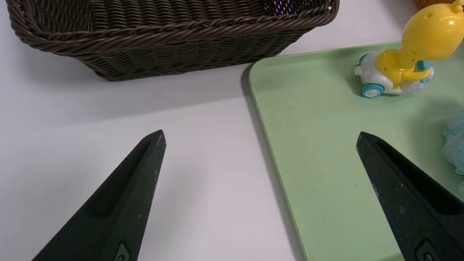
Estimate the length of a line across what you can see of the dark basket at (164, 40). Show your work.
Physical size: about 26.4 cm
Edge pixels: (21, 40), (296, 40)
Size in the image = 296 - 21 = 275 px
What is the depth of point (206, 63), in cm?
31.9
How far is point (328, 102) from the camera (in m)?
0.334
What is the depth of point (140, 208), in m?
0.090
